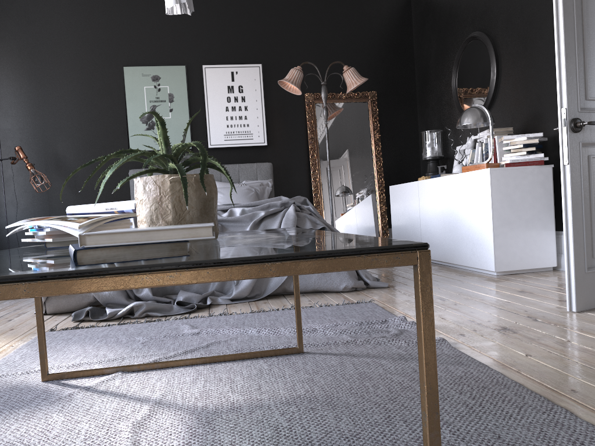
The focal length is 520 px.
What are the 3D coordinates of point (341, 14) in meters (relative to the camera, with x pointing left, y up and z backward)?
(-0.59, 2.92, -6.89)

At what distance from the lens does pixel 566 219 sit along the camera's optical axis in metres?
2.73

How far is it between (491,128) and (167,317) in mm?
3062

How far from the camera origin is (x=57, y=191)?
638 centimetres

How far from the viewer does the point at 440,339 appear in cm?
229

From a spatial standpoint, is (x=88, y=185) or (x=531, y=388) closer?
(x=531, y=388)

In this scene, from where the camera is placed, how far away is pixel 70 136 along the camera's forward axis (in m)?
6.38

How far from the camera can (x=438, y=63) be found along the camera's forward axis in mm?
6345

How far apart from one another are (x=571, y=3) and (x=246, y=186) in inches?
161

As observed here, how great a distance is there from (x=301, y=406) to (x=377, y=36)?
6315 millimetres

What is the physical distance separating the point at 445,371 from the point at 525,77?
368 centimetres

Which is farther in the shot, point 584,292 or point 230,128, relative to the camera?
point 230,128

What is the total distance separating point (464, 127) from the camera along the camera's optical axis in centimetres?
469

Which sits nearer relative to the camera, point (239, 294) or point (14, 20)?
point (239, 294)

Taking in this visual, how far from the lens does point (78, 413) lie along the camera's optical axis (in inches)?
67.8

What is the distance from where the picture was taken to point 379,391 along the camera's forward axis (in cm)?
175

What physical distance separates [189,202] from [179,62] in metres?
5.66

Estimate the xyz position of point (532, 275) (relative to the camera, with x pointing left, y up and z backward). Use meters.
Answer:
(-1.89, -0.34, -4.14)

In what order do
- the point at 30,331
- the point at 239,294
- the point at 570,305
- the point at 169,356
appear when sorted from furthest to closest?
1. the point at 239,294
2. the point at 30,331
3. the point at 570,305
4. the point at 169,356

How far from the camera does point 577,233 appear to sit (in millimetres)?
2724

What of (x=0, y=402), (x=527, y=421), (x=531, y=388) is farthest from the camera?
(x=0, y=402)

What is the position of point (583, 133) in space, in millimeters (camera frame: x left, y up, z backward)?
(-1520, 532, -2737)

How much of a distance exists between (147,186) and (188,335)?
149 centimetres
